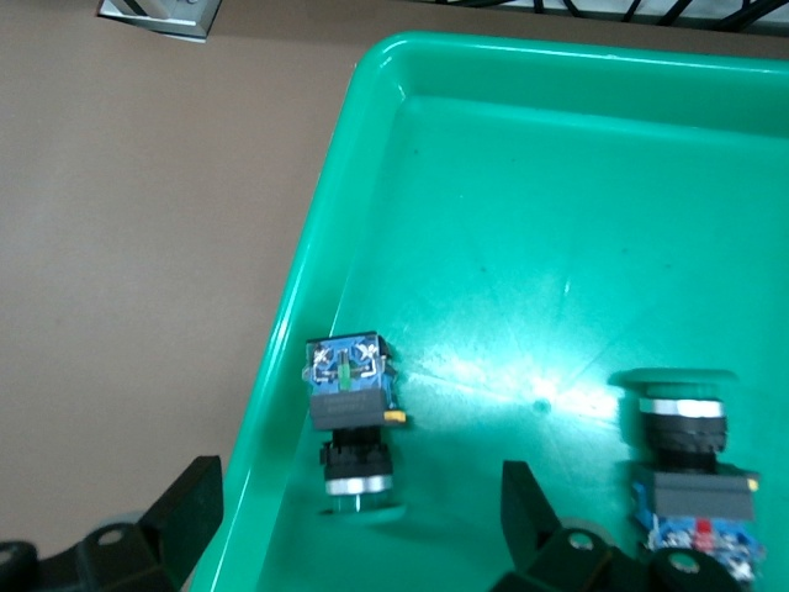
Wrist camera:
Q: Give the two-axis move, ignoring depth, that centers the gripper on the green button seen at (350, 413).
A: left: 0.8 cm; up: 0.8 cm
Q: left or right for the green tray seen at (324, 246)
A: left
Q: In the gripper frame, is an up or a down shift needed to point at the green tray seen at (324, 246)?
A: up
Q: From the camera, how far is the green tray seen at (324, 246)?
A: around 23.0 cm
